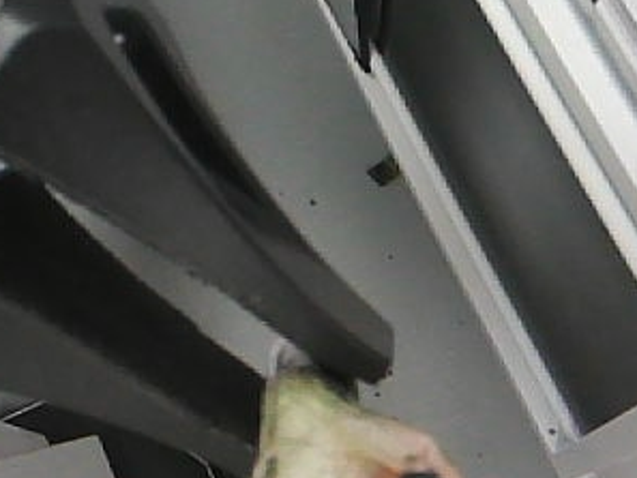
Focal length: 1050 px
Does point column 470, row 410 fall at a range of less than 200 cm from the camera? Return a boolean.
True
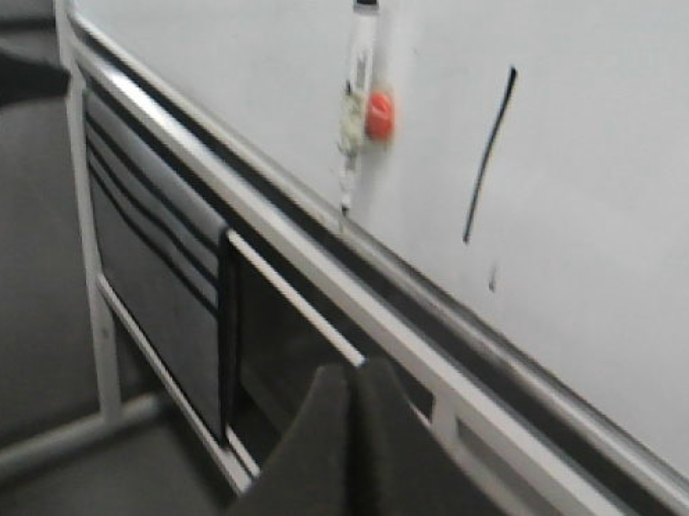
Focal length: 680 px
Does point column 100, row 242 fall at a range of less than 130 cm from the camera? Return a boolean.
True
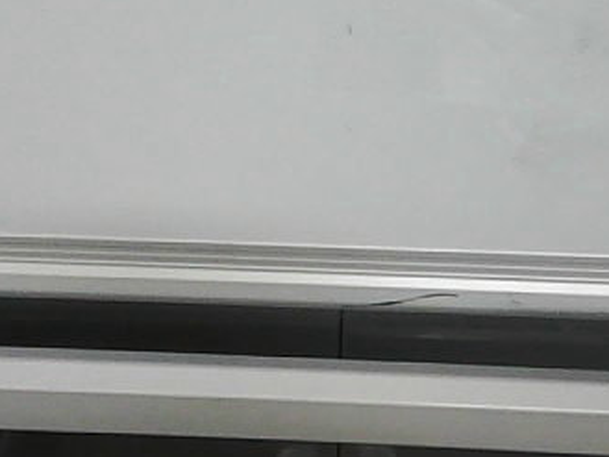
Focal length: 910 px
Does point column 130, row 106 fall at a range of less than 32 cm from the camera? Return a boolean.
True
